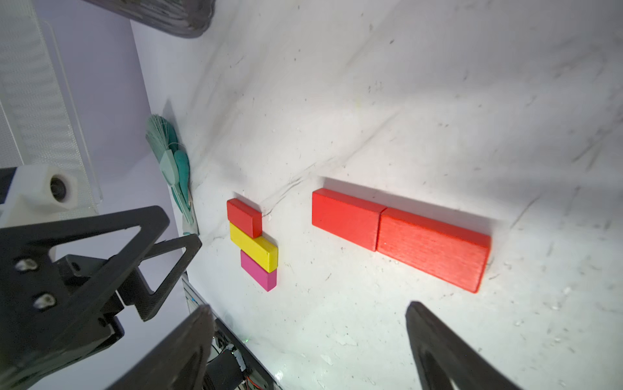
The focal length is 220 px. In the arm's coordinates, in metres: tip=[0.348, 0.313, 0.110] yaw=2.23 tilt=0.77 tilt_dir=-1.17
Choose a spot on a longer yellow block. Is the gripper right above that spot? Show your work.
Longer yellow block: pixel (258, 247)
Going straight down, the gripper lands at: (387, 245)
Offset right in the image ≈ -0.155 m
Offset up in the image ≈ -0.062 m
Image right, in the arm's axes = (cos(yaw), sin(yaw)) = (cos(2.23), sin(2.23)) = (-0.612, 0.790)
Image up, in the arm's axes = (-sin(yaw), cos(yaw)) = (-0.790, -0.612)
Move = offset right × image right + offset up × image up = -0.155 × (-0.612, 0.790) + (-0.062) × (-0.790, -0.612) = (0.144, -0.085) m
Goal = tip + move = (0.348, 0.313) + (0.144, -0.085) = (0.492, 0.228) m
Distance to move = √(0.144² + (-0.085)²) = 0.167 m
Lined up (within 0.02 m)? 0.167 ≥ 0.02, so no
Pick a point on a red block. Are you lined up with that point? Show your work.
Red block: pixel (444, 249)
Going straight down, the gripper lands at: (387, 245)
Offset right in the image ≈ 0.033 m
Offset up in the image ≈ 0.010 m
Image right, in the arm's axes = (cos(yaw), sin(yaw)) = (cos(2.23), sin(2.23)) = (-0.612, 0.790)
Image up, in the arm's axes = (-sin(yaw), cos(yaw)) = (-0.790, -0.612)
Move = offset right × image right + offset up × image up = 0.033 × (-0.612, 0.790) + 0.010 × (-0.790, -0.612) = (-0.028, 0.020) m
Goal = tip + move = (0.348, 0.313) + (-0.028, 0.020) = (0.320, 0.333) m
Distance to move = √((-0.028)² + 0.020²) = 0.034 m
Lined up (within 0.02 m)? 0.034 ≥ 0.02, so no
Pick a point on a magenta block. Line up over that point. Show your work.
Magenta block: pixel (267, 279)
Going straight down, the gripper lands at: (387, 245)
Offset right in the image ≈ -0.143 m
Offset up in the image ≈ -0.099 m
Image right, in the arm's axes = (cos(yaw), sin(yaw)) = (cos(2.23), sin(2.23)) = (-0.612, 0.790)
Image up, in the arm's axes = (-sin(yaw), cos(yaw)) = (-0.790, -0.612)
Move = offset right × image right + offset up × image up = -0.143 × (-0.612, 0.790) + (-0.099) × (-0.790, -0.612) = (0.166, -0.052) m
Goal = tip + move = (0.348, 0.313) + (0.166, -0.052) = (0.514, 0.261) m
Distance to move = √(0.166² + (-0.052)²) = 0.174 m
Lined up before moving (within 0.02 m)? 0.174 ≥ 0.02, so no
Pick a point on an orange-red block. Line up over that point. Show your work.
Orange-red block: pixel (243, 215)
Going straight down, the gripper lands at: (387, 245)
Offset right in the image ≈ -0.182 m
Offset up in the image ≈ -0.031 m (as if seen from straight overhead; perspective puts the point's pixel above the landing spot)
Image right, in the arm's axes = (cos(yaw), sin(yaw)) = (cos(2.23), sin(2.23)) = (-0.612, 0.790)
Image up, in the arm's axes = (-sin(yaw), cos(yaw)) = (-0.790, -0.612)
Move = offset right × image right + offset up × image up = -0.182 × (-0.612, 0.790) + (-0.031) × (-0.790, -0.612) = (0.136, -0.125) m
Goal = tip + move = (0.348, 0.313) + (0.136, -0.125) = (0.484, 0.188) m
Distance to move = √(0.136² + (-0.125)²) = 0.185 m
Lined up before moving (within 0.02 m)? 0.185 ≥ 0.02, so no
